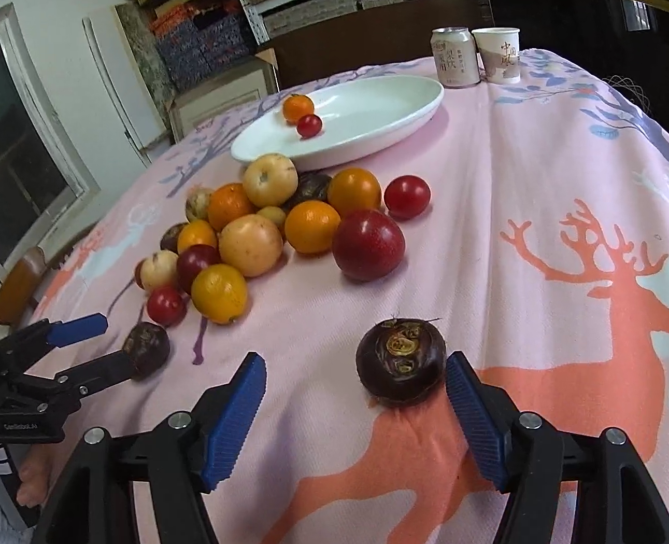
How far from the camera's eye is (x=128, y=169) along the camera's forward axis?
1.245 meters

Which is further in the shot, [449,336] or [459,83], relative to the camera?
[459,83]

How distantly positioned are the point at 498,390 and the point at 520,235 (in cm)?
11.7

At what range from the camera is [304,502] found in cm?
10.9

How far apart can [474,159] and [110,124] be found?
1581 millimetres

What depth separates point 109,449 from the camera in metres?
0.062

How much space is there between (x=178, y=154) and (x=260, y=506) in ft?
2.168

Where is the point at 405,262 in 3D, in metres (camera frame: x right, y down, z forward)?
(0.042, -0.006, 0.186)

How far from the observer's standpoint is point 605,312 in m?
0.112

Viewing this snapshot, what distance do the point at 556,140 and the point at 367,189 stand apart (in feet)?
0.582

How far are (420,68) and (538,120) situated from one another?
13.23 inches

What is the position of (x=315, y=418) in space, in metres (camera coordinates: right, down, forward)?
(-0.010, 0.068, 0.137)

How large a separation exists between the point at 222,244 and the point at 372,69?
21.94 inches

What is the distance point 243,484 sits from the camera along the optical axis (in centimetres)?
12.2

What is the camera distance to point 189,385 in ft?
0.577

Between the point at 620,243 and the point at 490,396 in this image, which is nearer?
the point at 490,396

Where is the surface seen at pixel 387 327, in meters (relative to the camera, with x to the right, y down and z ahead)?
(0.023, 0.024, 0.137)

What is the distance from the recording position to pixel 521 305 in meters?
0.136

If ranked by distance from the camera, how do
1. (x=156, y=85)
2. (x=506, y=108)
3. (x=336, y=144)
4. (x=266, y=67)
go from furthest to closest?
1. (x=156, y=85)
2. (x=266, y=67)
3. (x=506, y=108)
4. (x=336, y=144)

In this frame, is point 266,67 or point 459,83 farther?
point 266,67

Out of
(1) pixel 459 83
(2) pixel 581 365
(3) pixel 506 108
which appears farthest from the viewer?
(1) pixel 459 83

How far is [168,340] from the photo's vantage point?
199 millimetres

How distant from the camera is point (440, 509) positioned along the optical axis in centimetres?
9.1
